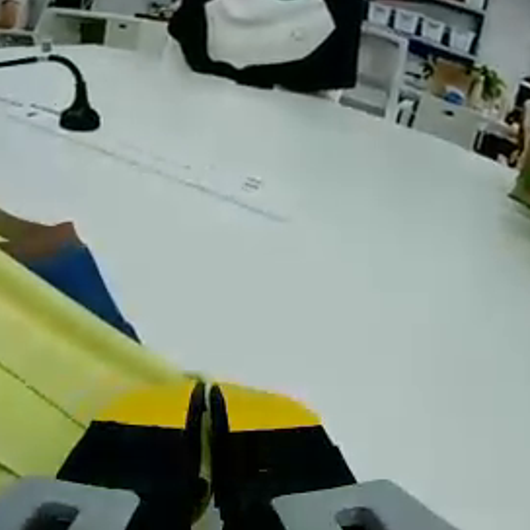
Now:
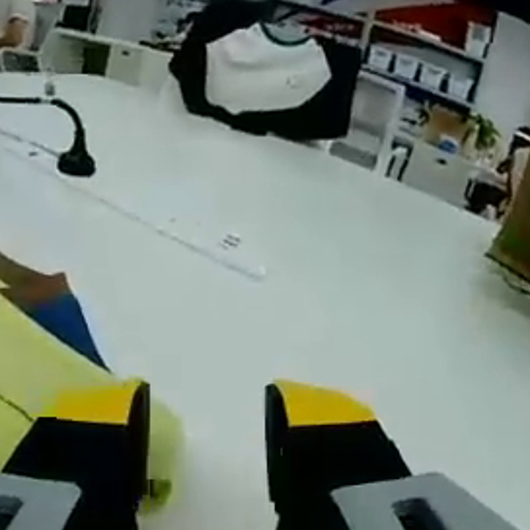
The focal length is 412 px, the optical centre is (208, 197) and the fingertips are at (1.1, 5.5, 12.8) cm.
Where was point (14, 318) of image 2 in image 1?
[20, 279]
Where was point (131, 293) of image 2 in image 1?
[147, 239]
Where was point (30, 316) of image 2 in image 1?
[35, 273]
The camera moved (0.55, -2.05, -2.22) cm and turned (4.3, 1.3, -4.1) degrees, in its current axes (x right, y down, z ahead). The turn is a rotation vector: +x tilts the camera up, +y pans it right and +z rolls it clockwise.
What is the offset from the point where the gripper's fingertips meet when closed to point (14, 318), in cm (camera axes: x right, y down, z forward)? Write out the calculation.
Match in image 1: (20, 279)
Lens distortion: too large to triangulate
Estimated depth ~ 17.4 cm
Right of the camera ~ -9.2 cm
Down from the camera ~ 5.8 cm
From the fingertips = (right, down, depth) - fingertips = (-9.2, 5.8, 17.4) - (1.1, 5.5, 12.8) = (-10.3, 0.3, 4.6) cm
Would closing now pinch that exact spot? no
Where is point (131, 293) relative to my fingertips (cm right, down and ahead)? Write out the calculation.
Match in image 1: (147, 239)
Lens distortion: too large to triangulate
Estimated depth ~ 23.5 cm
Right of the camera ~ -4.5 cm
Down from the camera ~ 5.7 cm
From the fingertips = (right, down, depth) - fingertips = (-4.5, 5.7, 23.5) - (1.1, 5.5, 12.8) = (-5.6, 0.2, 10.7) cm
Would closing now pinch that exact spot? no
